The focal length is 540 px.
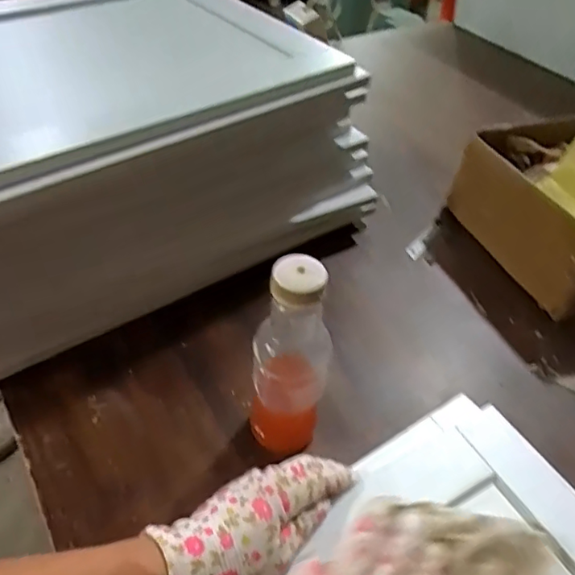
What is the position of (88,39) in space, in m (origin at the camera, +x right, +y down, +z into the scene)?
(-0.270, -0.335, 0.730)

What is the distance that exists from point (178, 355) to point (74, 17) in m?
0.444

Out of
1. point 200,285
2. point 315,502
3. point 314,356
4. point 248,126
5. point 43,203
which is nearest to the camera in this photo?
point 315,502

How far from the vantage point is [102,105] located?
0.928 metres

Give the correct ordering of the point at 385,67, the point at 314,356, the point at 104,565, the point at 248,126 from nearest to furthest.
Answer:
the point at 104,565 < the point at 314,356 < the point at 248,126 < the point at 385,67

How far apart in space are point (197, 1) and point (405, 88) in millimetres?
615

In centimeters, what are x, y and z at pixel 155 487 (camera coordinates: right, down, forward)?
(-11.3, 17.1, 46.1)

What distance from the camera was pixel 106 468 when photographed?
1.552 feet

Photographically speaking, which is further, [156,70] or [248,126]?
[156,70]

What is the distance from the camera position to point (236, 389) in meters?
0.541

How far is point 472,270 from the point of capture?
673 mm

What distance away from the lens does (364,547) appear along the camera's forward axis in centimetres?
33.9

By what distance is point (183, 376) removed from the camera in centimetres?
54.7

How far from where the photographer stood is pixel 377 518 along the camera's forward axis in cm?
35.8

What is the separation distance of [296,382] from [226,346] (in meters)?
0.152

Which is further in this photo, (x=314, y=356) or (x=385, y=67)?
(x=385, y=67)

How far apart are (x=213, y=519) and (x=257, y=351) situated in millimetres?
132

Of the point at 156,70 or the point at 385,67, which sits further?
the point at 385,67

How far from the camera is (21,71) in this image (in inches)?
29.97

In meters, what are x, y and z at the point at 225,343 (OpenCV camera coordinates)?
(-0.067, 0.060, 0.576)

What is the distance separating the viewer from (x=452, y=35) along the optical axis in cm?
121.9

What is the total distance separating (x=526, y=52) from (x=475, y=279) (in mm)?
856

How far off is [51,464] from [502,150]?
653 mm
